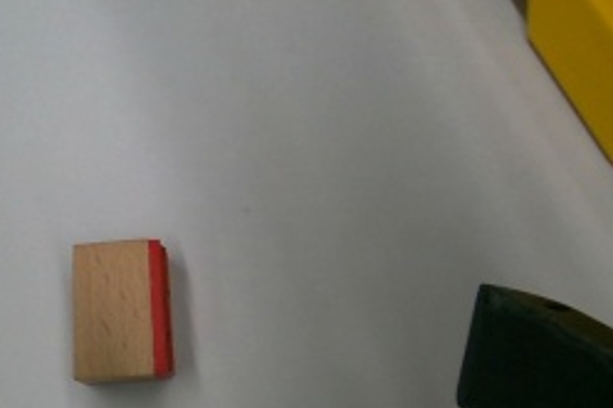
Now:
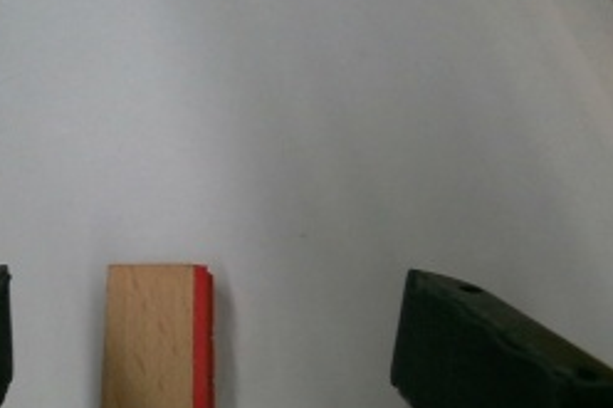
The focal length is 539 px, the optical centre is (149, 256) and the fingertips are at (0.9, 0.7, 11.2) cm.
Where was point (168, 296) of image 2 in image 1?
[127, 268]
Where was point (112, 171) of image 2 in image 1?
[73, 166]
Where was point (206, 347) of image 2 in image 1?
[163, 309]
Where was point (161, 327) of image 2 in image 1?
[123, 295]
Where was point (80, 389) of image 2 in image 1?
[55, 356]
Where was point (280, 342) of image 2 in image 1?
[231, 302]
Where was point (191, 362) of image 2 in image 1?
[150, 322]
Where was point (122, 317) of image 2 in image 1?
[88, 289]
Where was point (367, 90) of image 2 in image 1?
[294, 81]
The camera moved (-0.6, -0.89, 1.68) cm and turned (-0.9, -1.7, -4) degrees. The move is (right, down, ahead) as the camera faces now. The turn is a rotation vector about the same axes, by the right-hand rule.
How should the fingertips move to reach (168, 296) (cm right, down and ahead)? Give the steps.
Same point in image 1: (127, 268)
Lens distortion: small
With the camera's turn undone = (127, 268) rotated by (0.9, 1.7, 4) degrees = (143, 259)
Parallax in y = 259 - 296 = -37 px
Pixels from centre = 259 - 256 = 3 px
Depth = (focal length * move down - pixels from centre * move ahead) / parallax = (539 * (-0.89) - 3 * 1.68) / (-37) = (-479.71 - 5.04) / (-37) = -484.75 / (-37) = 13.1 cm
Right of the camera = (x - centre x) * depth / focal length = (168 - 149) * 13.1 / 539 = 0.5 cm
Down from the camera = (y - centre y) * depth / focal length = (296 - 256) * 13.1 / 539 = 1.0 cm
Offset = (right, down, depth) - fingertips = (0.5, 1.0, 13.1) - (0.9, 0.7, 11.2) = (-0.4, 0.3, 1.9) cm
Is that point where the fingertips would close? no
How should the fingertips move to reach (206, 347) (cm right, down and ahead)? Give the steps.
Same point in image 1: (163, 309)
Lens distortion: small
With the camera's turn undone = (163, 309) rotated by (0.9, 1.7, 4) degrees = (176, 302)
Parallax in y = 302 - 347 = -45 px
Pixels from centre = 302 - 256 = 46 px
Depth = (focal length * move down - pixels from centre * move ahead) / parallax = (539 * (-0.89) - 46 * 1.68) / (-45) = (-479.71 - 77.28) / (-45) = -556.99 / (-45) = 12.4 cm
Right of the camera = (x - centre x) * depth / focal length = (206 - 149) * 12.4 / 539 = 1.3 cm
Down from the camera = (y - centre y) * depth / focal length = (347 - 256) * 12.4 / 539 = 2.1 cm
Offset = (right, down, depth) - fingertips = (1.3, 2.1, 12.4) - (0.9, 0.7, 11.2) = (0.4, 1.4, 1.2) cm
Is that point where the fingertips would close? maybe
